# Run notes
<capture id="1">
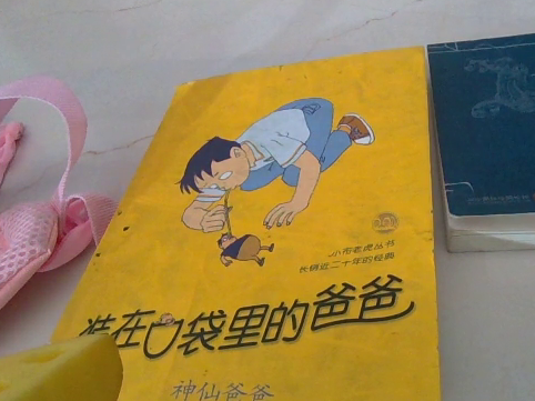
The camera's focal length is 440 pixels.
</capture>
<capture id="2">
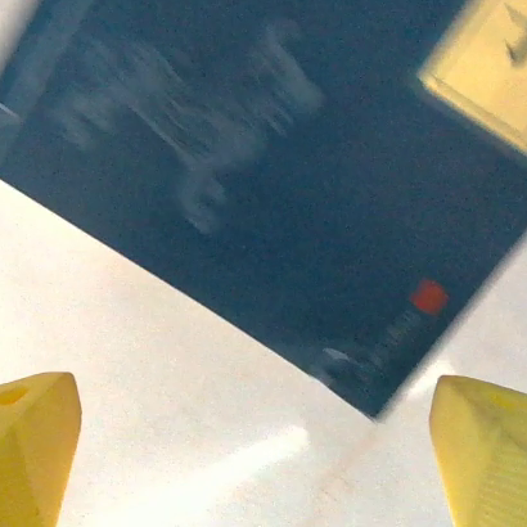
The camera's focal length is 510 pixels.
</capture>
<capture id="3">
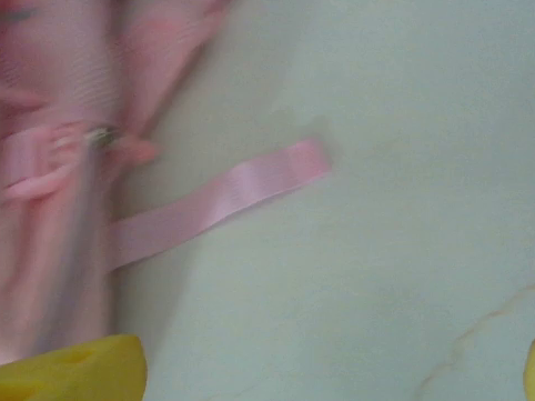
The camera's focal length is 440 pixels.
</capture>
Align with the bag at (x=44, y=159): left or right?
I'm going with left.
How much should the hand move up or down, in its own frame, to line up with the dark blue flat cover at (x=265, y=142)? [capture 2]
That's 3.4 centimetres up, gripper frame.
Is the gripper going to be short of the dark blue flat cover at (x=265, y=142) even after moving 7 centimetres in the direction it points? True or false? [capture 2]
false
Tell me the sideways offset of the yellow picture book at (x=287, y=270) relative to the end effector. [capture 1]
Around 1.7 centimetres to the left.
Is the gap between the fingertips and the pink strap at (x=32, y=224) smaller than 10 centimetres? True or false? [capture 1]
false
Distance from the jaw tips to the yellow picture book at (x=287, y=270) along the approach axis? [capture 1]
That'd be 6.4 centimetres.
